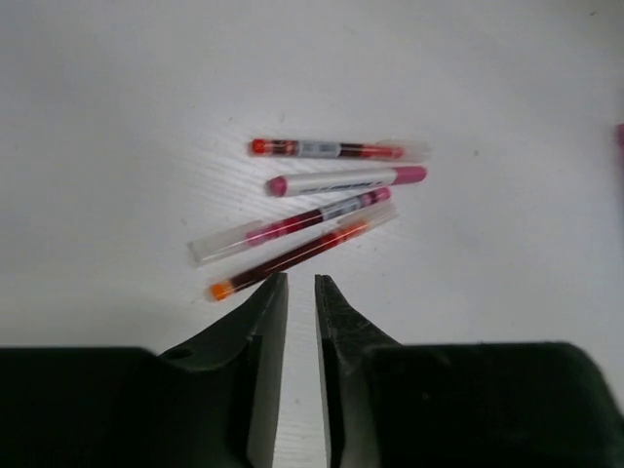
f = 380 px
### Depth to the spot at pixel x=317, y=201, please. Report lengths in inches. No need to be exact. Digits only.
10

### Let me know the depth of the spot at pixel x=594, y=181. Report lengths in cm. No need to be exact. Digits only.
41

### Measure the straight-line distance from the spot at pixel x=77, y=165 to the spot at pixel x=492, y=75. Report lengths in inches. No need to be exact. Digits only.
13

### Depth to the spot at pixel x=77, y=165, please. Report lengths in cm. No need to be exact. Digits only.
19

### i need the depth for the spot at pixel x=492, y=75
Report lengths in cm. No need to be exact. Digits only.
34

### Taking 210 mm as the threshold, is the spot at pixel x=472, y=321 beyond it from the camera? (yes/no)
Yes

